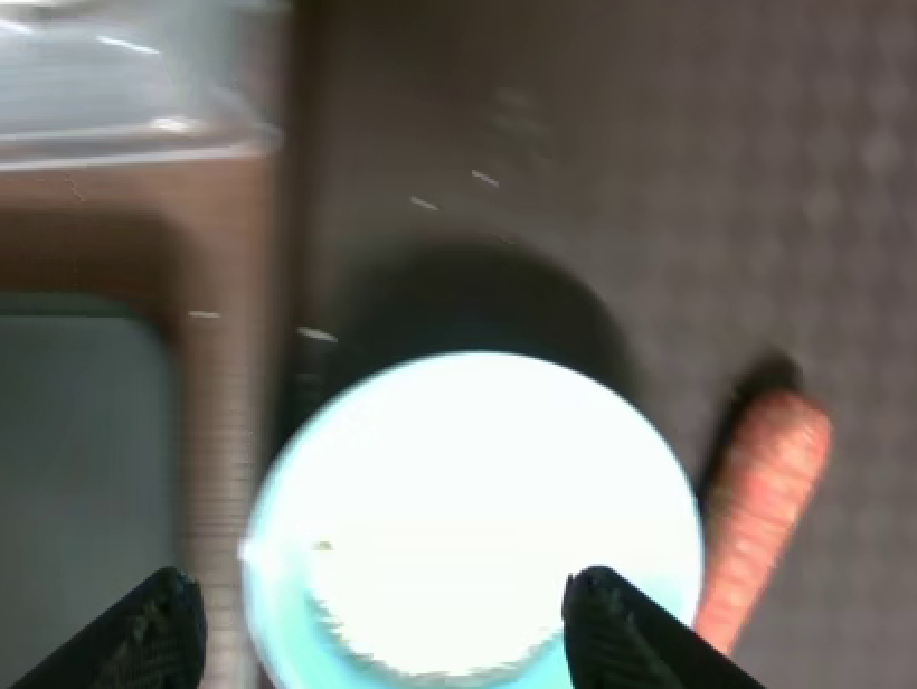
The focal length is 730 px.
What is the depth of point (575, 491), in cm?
22.5
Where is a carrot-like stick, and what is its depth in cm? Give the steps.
Position in the image: (779, 448)
Endpoints: (698, 613), (805, 398)
Apparent size = sqrt((805 - 698)^2 + (613 - 398)^2) = 240 px
True size: about 7.5 cm
Distance from the camera = focal length * true size / apparent size = 730 * 7.5 / 240 = 22.8 cm
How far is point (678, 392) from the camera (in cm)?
24.0
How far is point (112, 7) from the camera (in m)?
0.214
